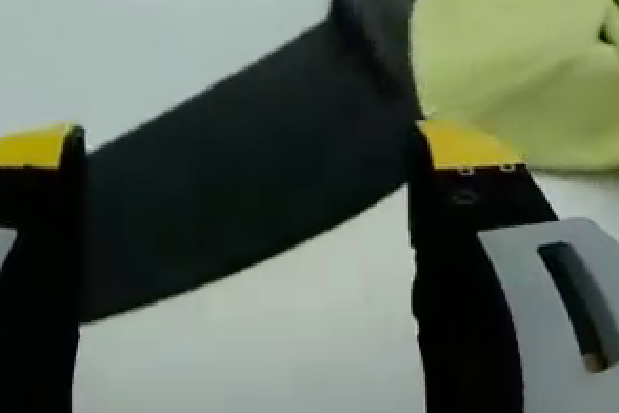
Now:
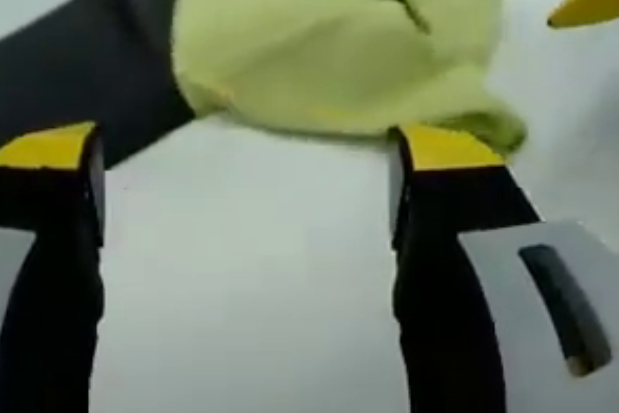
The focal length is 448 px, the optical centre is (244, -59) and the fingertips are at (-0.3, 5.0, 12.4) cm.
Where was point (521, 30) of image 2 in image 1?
out of view
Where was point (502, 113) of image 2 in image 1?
out of view
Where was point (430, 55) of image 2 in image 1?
out of view
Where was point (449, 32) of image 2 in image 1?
out of view
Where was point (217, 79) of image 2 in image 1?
[467, 117]
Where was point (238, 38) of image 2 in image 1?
[486, 79]
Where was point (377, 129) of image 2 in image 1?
[605, 165]
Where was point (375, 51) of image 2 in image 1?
[595, 91]
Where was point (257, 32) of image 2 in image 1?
[502, 73]
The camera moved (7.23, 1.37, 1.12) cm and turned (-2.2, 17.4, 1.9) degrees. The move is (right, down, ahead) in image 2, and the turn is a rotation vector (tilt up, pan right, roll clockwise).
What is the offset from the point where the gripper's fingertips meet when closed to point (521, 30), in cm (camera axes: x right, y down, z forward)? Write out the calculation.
In image 1: out of view, so can't triangulate
Depth by eye ≈ 28.7 cm
Right of the camera ≈ 20.9 cm
Down from the camera ≈ 6.7 cm
Offset = (right, down, depth) - fingertips = (20.9, 6.7, 28.7) - (-0.3, 5.0, 12.4) = (21.2, 1.7, 16.3) cm
Would the fingertips close on that exact spot? no
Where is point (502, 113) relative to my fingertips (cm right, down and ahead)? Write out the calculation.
In image 1: out of view, so can't triangulate
Depth by eye ≈ 19.2 cm
Right of the camera ≈ 13.4 cm
Down from the camera ≈ 8.9 cm
Offset = (right, down, depth) - fingertips = (13.4, 8.9, 19.2) - (-0.3, 5.0, 12.4) = (13.7, 3.9, 6.8) cm
Would the fingertips close on that exact spot? no
